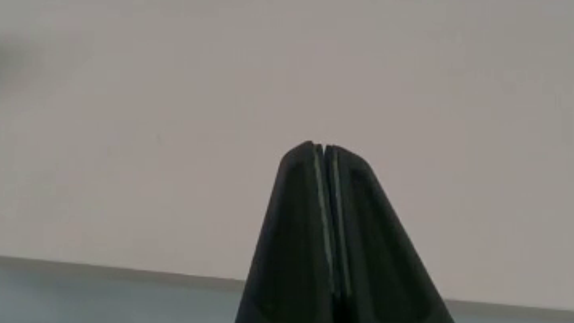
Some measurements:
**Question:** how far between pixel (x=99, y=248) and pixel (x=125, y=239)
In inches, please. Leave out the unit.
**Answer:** 0.8

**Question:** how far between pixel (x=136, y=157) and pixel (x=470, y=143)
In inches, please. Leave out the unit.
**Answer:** 11.1

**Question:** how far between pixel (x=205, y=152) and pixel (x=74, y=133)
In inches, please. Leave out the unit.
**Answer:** 5.0

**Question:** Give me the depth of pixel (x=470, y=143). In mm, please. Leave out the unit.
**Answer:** 435

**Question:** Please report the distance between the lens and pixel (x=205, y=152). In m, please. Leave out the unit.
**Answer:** 0.448

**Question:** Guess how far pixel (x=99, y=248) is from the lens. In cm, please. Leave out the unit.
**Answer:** 38.7

